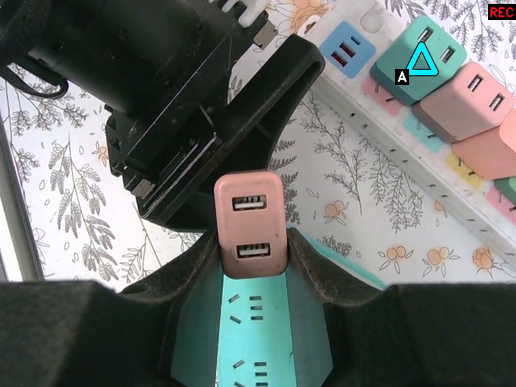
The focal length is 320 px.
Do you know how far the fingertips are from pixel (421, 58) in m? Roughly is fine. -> 0.15 m
